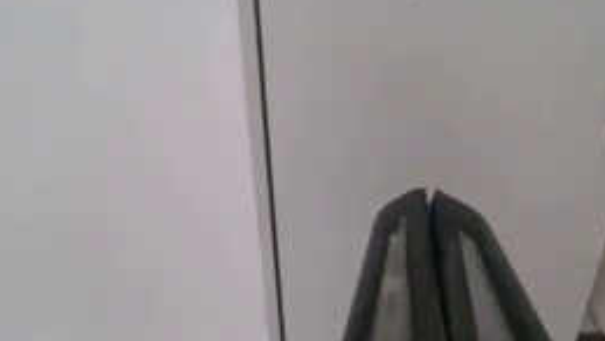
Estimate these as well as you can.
How far away from the viewer does the point at column 5, row 71 sit? Use a full sentence.
Answer:
In this image, the depth of the point at column 5, row 71 is roughly 70.6 cm.
What's the distance to the point at column 328, row 337 from the camera position? Use a full sentence.
Answer:
The point at column 328, row 337 lies at roughly 54.1 cm from the camera.
Tell me the distance between the point at column 108, row 321 and the point at column 5, row 71. Use a full sentence.
Answer:
The point at column 108, row 321 and the point at column 5, row 71 are 32.6 cm apart.
Between the point at column 3, row 54 and the point at column 335, row 110, what's the distance? Use a full sentence.
Answer:
Going straight from the point at column 3, row 54 to the point at column 335, row 110 covers 39.0 cm.
Say which is nearer to the lens: the point at column 3, row 54 or the point at column 108, row 339. Use a full sentence.
Answer:
Comparing the point at column 3, row 54 and the point at column 108, row 339, the smaller distance from the camera belongs to the point at column 3, row 54.
If you measured straight from the point at column 328, row 337 to the point at column 283, row 73 with a ruler, what would you get? Use a full sentence.
Answer:
The distance from the point at column 328, row 337 to the point at column 283, row 73 is 21.5 cm.
